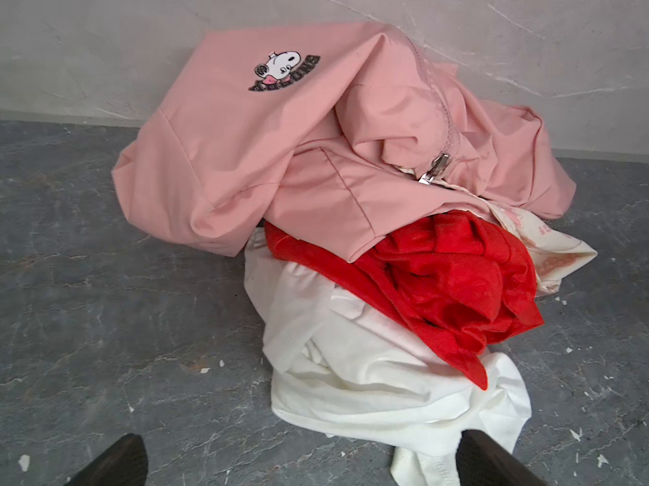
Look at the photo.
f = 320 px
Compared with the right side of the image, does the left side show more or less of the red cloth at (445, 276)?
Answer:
less
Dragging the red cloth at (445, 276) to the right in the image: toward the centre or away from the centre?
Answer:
away from the centre
